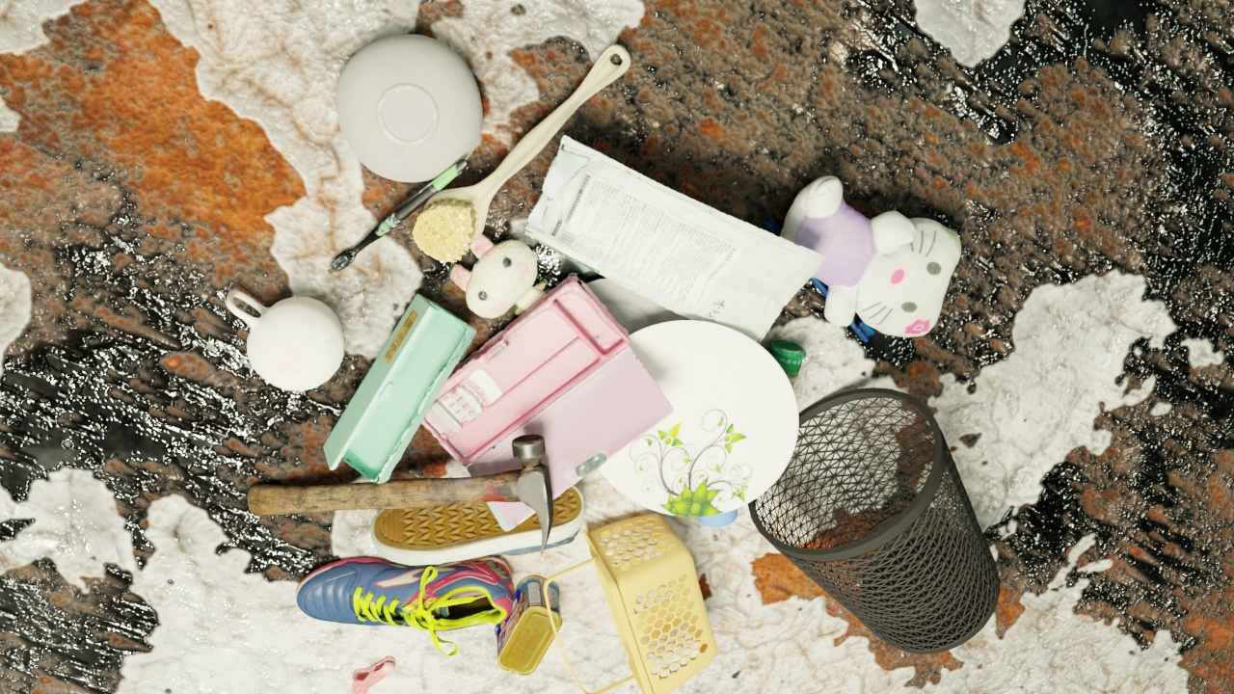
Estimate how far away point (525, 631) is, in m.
1.013
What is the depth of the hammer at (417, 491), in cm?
92.1
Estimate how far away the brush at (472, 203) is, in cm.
84.1
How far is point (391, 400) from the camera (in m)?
0.831
